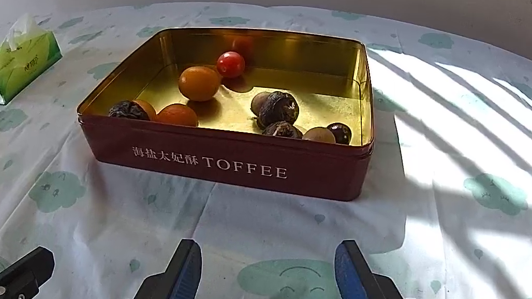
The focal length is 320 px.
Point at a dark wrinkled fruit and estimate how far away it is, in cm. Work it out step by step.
Location: (279, 107)
Edges: (259, 111), (297, 104)
Apparent size = sqrt((297 - 259)^2 + (111 - 104)^2) = 39 px
True size ≈ 3.3 cm
Depth = focal length * true size / apparent size = 320 * 3.3 / 39 = 27.1 cm
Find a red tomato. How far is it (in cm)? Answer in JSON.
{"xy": [230, 62], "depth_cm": 32.8}
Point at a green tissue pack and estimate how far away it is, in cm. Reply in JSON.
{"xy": [29, 48], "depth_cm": 36.2}
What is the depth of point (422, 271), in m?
0.181
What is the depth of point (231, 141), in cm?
20.7
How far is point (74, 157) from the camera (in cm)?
25.9
